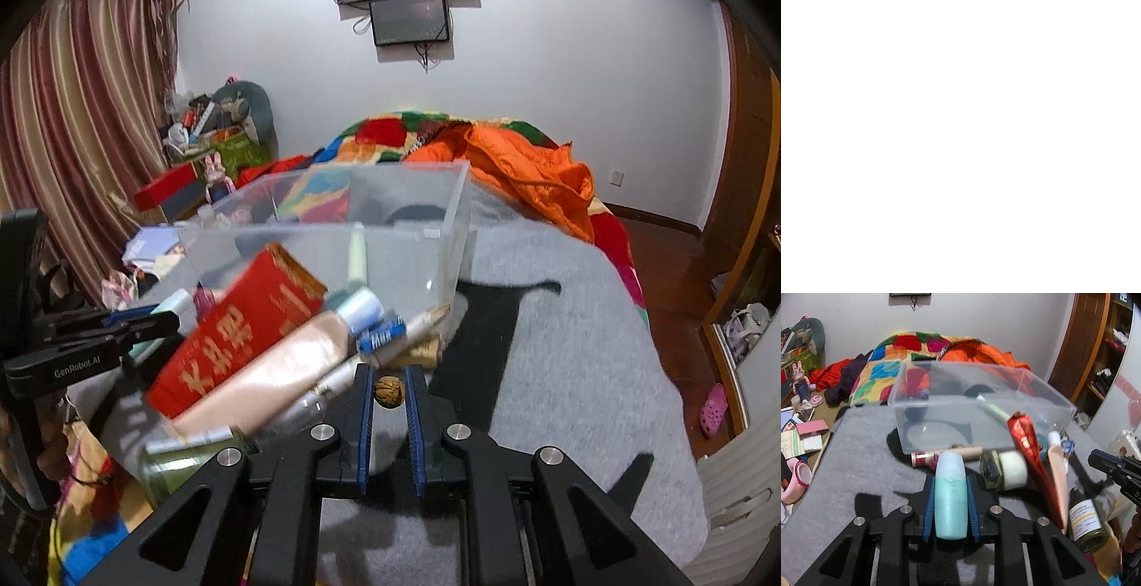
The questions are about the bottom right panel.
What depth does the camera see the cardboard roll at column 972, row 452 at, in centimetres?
18.5 cm.
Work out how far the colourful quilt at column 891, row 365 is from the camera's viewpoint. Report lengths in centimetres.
56.3 cm.
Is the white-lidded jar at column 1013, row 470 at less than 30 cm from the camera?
Yep.
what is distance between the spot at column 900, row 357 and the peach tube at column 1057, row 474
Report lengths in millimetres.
724 mm.
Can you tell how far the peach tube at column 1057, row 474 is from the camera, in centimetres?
14.9 cm.
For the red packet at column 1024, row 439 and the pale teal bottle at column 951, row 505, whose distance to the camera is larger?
The red packet.
